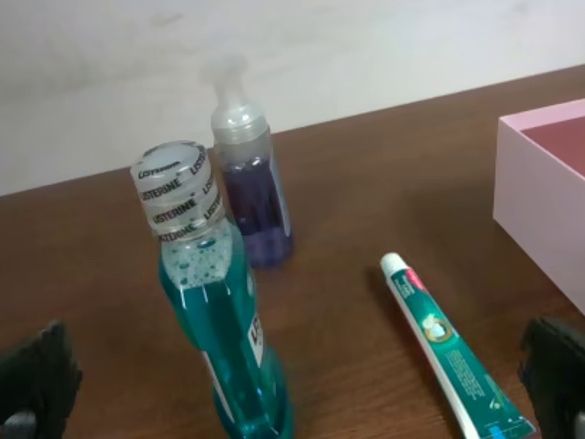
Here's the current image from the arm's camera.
1. To line the toothpaste tube up vertically with the bottle at (205, 273) in the picture, must the toothpaste tube slide to the left?
Yes.
2. If this image were projected onto a thin screen and watched from behind the screen, would the toothpaste tube appear to the right or left of the bottle at (205, 273)?
Left.
